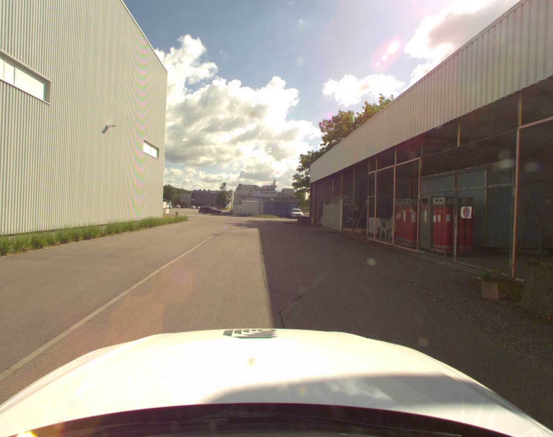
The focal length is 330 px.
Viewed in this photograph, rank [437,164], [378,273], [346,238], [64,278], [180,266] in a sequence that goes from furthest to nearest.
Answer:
[437,164] → [346,238] → [180,266] → [378,273] → [64,278]

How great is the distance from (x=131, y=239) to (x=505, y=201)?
46.0 ft

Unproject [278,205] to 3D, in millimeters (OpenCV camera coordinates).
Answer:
(-46, -2364, 60044)

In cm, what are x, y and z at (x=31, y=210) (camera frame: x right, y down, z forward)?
(-1000, -31, 1228)

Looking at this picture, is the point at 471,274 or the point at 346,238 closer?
the point at 471,274

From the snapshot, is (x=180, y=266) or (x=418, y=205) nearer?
(x=180, y=266)

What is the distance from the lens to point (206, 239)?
626 inches

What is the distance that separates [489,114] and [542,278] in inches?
422

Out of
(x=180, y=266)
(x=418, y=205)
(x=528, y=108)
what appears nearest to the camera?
(x=180, y=266)

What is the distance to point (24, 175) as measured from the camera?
1174cm

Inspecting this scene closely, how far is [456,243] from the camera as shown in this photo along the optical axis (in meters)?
9.49

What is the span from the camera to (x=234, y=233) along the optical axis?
64.0ft

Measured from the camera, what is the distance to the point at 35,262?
7647 millimetres

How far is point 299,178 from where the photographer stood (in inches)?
1639

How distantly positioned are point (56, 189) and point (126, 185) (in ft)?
26.2

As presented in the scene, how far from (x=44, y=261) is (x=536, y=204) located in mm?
14511

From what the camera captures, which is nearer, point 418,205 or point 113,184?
point 418,205

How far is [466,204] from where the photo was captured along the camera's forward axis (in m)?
10.8

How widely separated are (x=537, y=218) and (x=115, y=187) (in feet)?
67.9

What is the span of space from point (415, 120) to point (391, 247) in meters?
4.60

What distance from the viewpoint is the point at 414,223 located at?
1238 centimetres

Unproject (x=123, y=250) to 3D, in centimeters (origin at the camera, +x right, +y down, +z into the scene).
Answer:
(-521, 105, 1056)

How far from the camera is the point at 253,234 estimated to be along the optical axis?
61.4 feet
